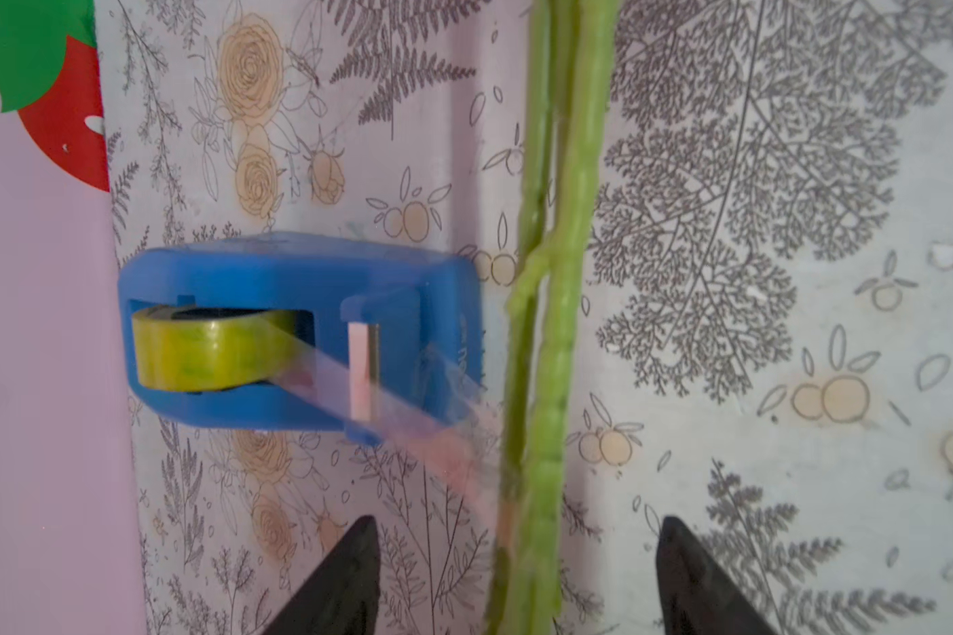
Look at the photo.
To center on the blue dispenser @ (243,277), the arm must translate left.
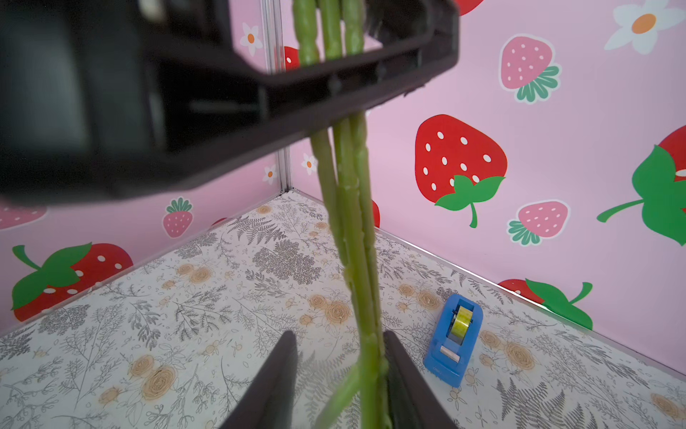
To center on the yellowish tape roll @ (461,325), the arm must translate right.
